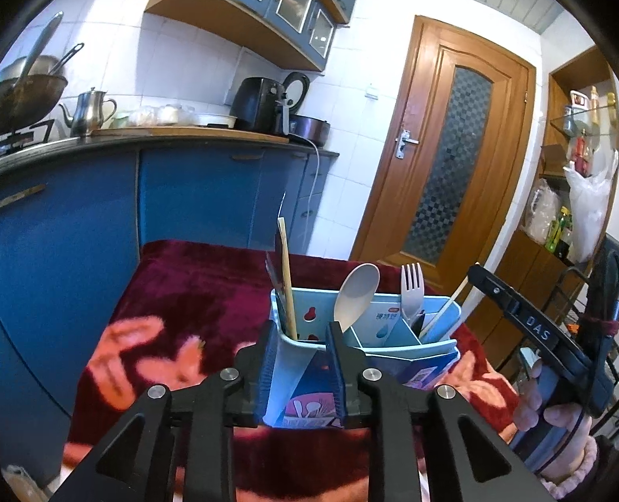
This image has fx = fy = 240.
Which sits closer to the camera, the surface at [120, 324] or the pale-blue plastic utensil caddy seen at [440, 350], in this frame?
pale-blue plastic utensil caddy seen at [440, 350]
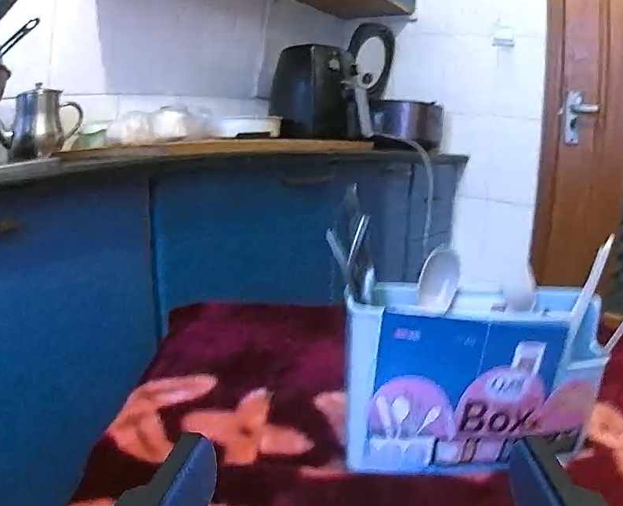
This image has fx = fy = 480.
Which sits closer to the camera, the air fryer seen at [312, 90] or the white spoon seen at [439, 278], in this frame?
white spoon
